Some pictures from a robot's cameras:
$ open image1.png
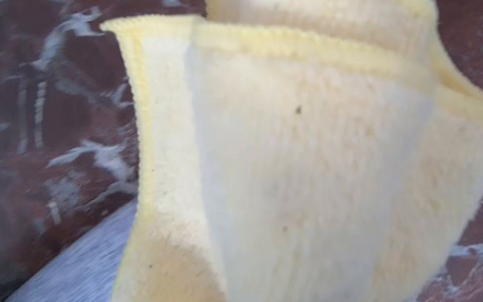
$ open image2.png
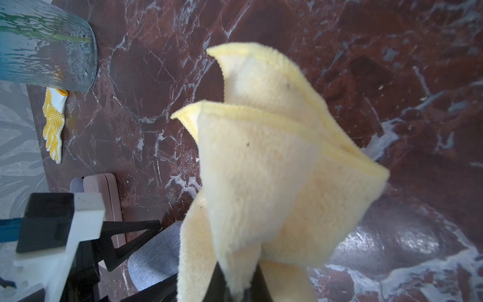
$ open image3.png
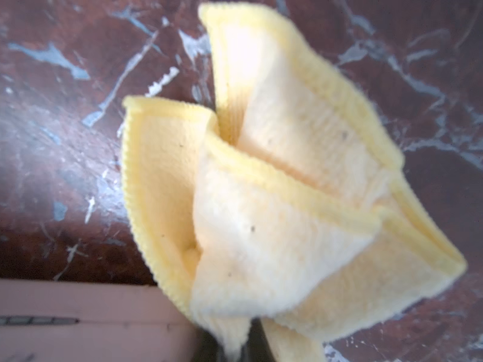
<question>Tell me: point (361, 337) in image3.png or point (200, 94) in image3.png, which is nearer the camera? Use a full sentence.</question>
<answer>When point (361, 337) in image3.png and point (200, 94) in image3.png are compared by distance to the camera, the closer is point (200, 94) in image3.png.</answer>
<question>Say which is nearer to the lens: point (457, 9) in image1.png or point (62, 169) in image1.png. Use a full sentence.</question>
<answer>Comparing point (457, 9) in image1.png with point (62, 169) in image1.png, the nearer to the camera is point (457, 9) in image1.png.</answer>
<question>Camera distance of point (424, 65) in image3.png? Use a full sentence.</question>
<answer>Relative to the camera, point (424, 65) in image3.png sits at a depth of 3.3 inches.</answer>
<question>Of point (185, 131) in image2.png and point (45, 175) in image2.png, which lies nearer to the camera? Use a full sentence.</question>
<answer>Point (185, 131) in image2.png and point (45, 175) in image2.png differ in depth, and the closer of them is point (185, 131) in image2.png.</answer>
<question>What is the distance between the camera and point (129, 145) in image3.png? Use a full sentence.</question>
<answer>Looking through the camera, point (129, 145) in image3.png is about 2.9 inches away.</answer>
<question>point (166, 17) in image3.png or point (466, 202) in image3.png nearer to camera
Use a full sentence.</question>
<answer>Looking at point (166, 17) in image3.png and point (466, 202) in image3.png, the camera sits closer to point (166, 17) in image3.png.</answer>
